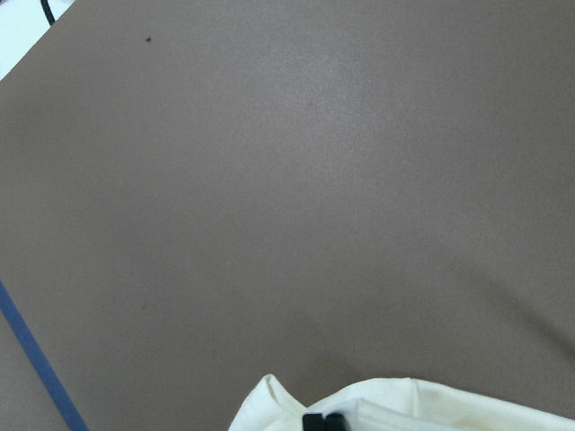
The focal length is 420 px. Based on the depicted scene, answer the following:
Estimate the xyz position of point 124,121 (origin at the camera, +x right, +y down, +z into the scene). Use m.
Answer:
(-0.109, -0.062, 0.277)

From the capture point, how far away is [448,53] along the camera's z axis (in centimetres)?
22.6

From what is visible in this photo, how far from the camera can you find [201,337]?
0.232 metres

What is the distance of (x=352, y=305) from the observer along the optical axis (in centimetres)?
21.3

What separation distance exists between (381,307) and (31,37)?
331 millimetres

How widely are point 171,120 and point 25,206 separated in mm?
120

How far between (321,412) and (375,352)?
0.146ft

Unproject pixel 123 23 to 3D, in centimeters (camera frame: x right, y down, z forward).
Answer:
(-11.7, -13.6, 29.5)

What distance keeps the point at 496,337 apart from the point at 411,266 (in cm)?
4.9

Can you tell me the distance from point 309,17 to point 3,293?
267 millimetres

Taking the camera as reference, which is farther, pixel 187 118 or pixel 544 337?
pixel 187 118

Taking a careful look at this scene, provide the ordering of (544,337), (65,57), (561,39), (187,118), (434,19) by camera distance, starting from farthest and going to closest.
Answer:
(65,57) > (187,118) > (434,19) > (561,39) > (544,337)

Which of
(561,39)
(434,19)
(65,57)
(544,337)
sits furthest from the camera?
(65,57)

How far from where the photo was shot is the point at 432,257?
207mm

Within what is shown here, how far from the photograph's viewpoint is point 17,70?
12.36 inches

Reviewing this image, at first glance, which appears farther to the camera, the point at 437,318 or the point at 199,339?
the point at 199,339

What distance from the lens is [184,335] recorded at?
0.235 m

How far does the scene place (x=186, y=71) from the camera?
272 millimetres

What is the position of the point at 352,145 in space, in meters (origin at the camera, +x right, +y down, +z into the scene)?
(0.036, -0.038, 0.231)

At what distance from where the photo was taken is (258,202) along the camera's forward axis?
0.239 meters

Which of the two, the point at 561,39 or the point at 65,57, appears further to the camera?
the point at 65,57

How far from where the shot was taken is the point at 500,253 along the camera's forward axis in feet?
0.653

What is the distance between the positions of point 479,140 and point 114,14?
0.859 ft
